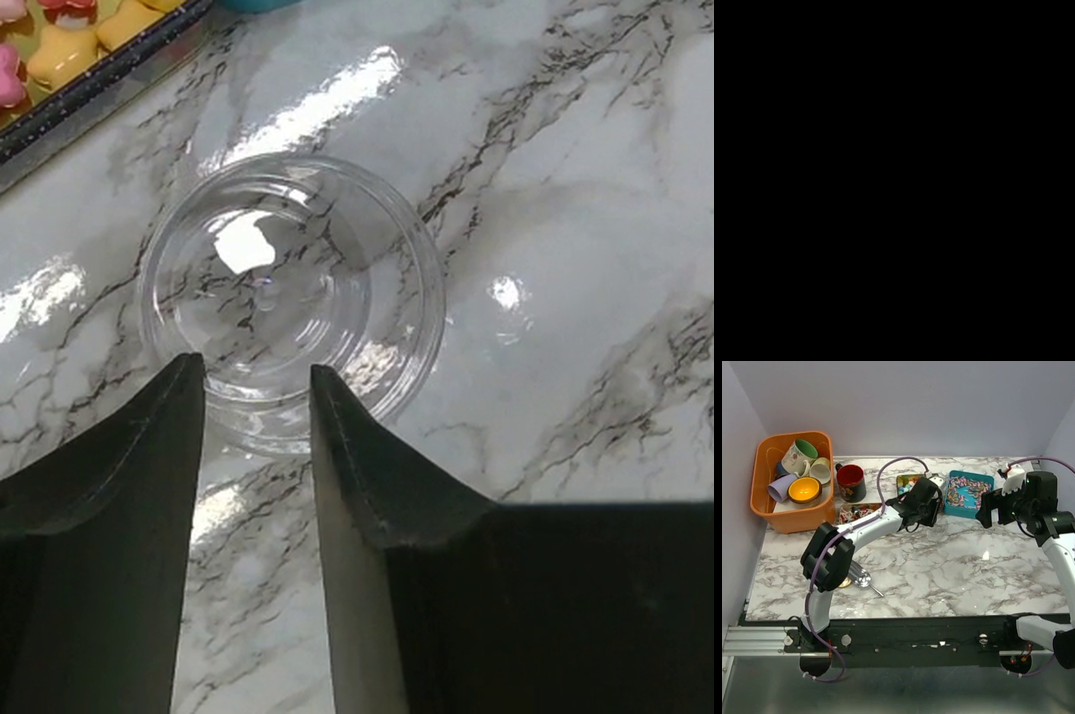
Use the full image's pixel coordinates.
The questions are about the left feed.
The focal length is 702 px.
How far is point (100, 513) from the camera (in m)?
0.07
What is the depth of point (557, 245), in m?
0.26
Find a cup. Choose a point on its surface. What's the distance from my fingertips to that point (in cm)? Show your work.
Where the fingertips would meet: pixel (251, 381), depth ≈ 14.9 cm
Cup: pixel (293, 295), depth ≈ 24.7 cm
Ahead = object depth − fingertip depth = 24.7 − 14.9 = 9.8 cm
Right of the fingertips ≈ 1.1 cm
Down from the fingertips ≈ -1.8 cm
Total distance = √(ahead² + right² + down²) = √(9.8² + 1.1² + (-1.8)²) = 10.0 cm
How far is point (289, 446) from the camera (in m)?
0.25
